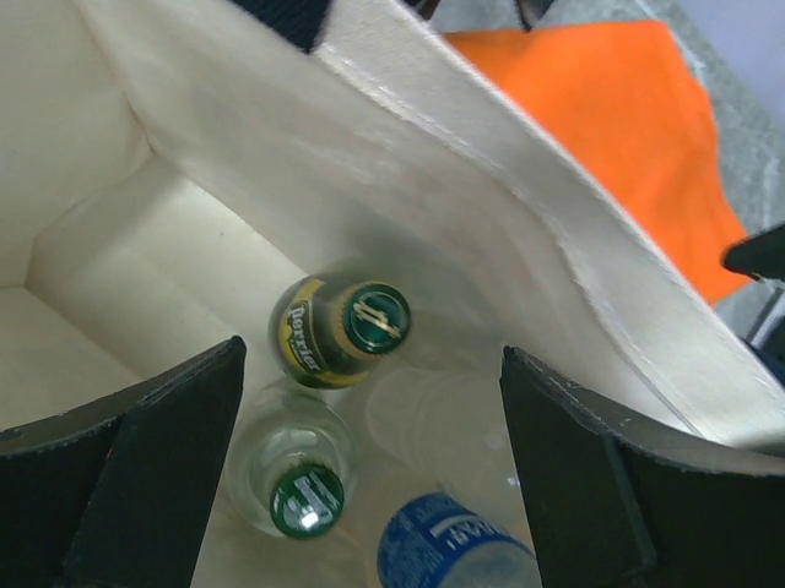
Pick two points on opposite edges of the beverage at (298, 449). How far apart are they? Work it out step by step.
Physical size: about 6.3 cm
Edges: (265, 530), (318, 401)
Size in the image = sqrt((318 - 265)^2 + (530 - 401)^2) = 139 px
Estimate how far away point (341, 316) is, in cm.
16.8
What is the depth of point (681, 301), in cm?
14.3
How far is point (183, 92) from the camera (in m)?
0.204
